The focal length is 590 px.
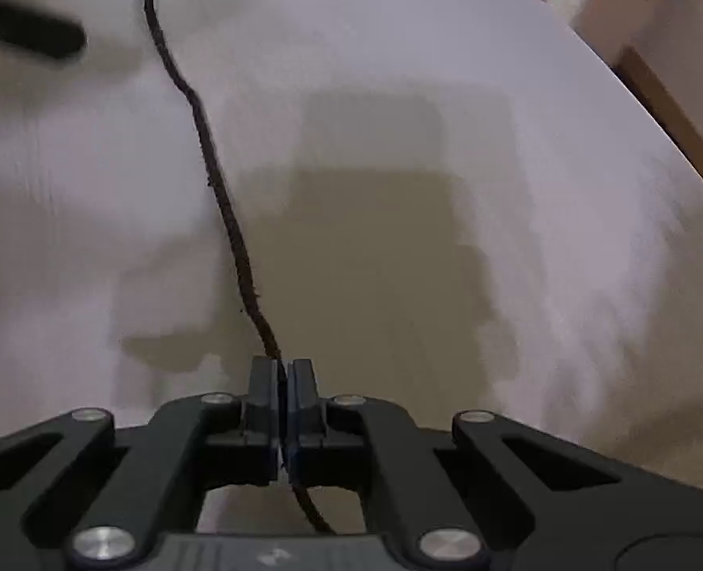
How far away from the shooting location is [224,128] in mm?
238

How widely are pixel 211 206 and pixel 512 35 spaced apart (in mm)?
230

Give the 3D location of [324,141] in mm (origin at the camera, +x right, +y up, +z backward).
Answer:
(-11, 62, -247)

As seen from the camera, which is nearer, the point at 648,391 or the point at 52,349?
the point at 52,349

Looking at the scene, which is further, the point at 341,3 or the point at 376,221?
the point at 341,3

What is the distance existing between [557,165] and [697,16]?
4.909 feet

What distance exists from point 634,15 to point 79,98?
1.58 metres

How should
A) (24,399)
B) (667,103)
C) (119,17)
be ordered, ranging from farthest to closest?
(667,103) → (119,17) → (24,399)

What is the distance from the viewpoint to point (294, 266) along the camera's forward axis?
0.21 meters

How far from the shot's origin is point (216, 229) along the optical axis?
0.698ft

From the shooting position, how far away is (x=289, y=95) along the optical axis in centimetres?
25.7

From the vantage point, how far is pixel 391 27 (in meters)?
0.30

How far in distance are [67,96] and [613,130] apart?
28.6cm

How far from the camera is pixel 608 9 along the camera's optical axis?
52.44 inches

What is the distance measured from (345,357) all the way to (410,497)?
0.13m

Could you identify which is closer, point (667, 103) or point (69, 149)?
point (69, 149)

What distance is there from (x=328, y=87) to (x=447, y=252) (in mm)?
100

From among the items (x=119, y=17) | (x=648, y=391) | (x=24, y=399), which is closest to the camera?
(x=24, y=399)

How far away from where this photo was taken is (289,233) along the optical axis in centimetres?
21.9

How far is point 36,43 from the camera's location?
0.17 meters

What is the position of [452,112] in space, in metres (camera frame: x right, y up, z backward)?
(0.051, 0.084, -0.276)

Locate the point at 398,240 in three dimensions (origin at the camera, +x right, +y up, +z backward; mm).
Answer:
(19, 17, -228)

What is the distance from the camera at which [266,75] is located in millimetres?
260
